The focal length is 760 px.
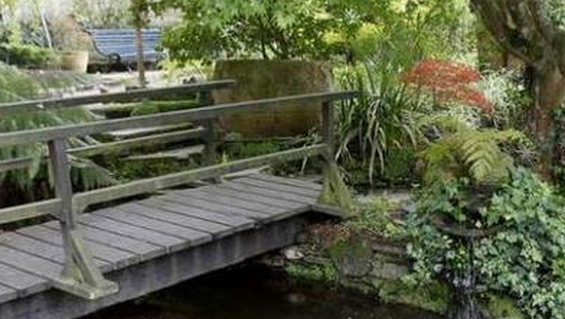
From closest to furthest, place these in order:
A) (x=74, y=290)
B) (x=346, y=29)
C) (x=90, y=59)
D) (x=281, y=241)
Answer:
1. (x=74, y=290)
2. (x=281, y=241)
3. (x=346, y=29)
4. (x=90, y=59)

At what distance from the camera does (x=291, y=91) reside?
801cm

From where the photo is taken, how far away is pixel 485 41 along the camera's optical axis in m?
10.5

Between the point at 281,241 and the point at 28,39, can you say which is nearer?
the point at 281,241

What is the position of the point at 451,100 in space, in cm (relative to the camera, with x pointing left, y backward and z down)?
(-162, -718, -57)

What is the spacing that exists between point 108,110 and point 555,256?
5.87 meters

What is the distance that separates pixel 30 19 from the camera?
18779 mm

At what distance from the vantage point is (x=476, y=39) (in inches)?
419

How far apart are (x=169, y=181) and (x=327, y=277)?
1.50m

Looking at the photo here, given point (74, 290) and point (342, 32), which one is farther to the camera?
point (342, 32)

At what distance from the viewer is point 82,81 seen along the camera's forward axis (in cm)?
738

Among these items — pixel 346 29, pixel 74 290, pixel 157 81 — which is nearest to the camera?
pixel 74 290

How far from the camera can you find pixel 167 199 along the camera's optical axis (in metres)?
6.32

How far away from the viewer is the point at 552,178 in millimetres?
6138

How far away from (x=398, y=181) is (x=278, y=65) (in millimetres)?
1852

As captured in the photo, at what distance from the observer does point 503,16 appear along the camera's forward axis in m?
6.20

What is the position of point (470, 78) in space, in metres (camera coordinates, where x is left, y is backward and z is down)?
(-1.61, -6.40, -0.70)

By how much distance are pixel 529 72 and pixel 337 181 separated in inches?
75.3

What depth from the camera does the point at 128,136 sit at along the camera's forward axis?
29.7 feet

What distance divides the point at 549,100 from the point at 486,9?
92 cm

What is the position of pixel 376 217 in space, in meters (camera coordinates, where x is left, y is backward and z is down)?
(-0.75, -5.95, 0.45)

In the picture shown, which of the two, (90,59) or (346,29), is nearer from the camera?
(346,29)

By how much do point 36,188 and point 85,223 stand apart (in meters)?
1.41
